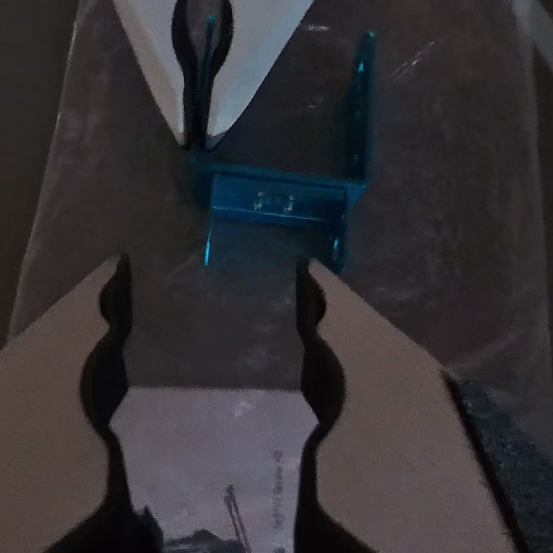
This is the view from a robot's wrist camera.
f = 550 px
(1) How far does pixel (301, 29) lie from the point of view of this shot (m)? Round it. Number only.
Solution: 0.22
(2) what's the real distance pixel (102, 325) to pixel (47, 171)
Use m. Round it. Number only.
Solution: 0.11
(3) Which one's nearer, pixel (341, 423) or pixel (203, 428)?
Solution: pixel (341, 423)
